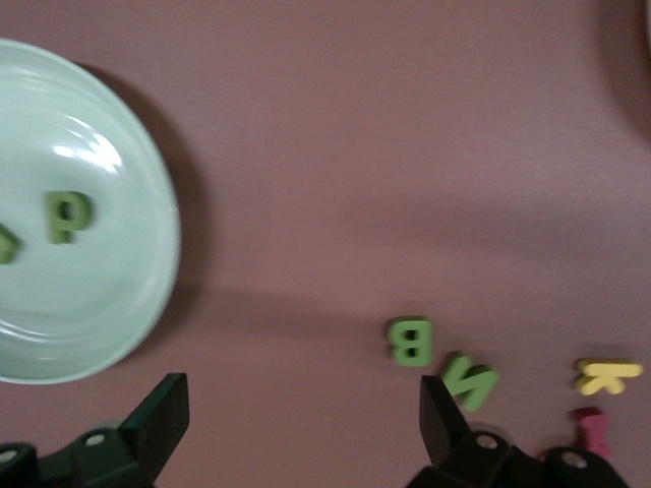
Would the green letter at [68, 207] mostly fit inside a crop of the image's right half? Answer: no
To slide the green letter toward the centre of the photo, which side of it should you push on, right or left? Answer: left
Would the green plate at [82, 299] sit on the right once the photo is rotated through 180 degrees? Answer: yes
